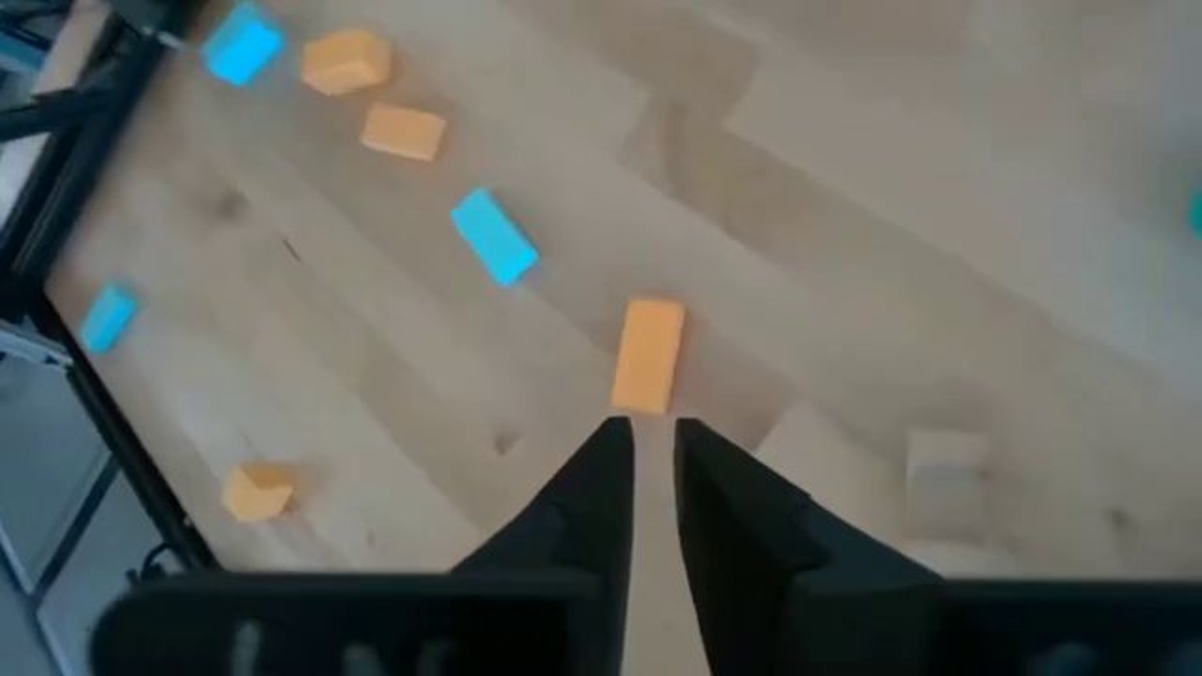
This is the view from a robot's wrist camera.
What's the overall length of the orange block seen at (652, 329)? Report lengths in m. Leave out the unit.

0.060

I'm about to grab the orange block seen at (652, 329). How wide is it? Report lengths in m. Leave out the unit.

0.033

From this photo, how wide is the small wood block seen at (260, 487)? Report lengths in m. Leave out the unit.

0.049

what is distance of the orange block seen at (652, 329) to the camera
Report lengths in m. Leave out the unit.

0.338

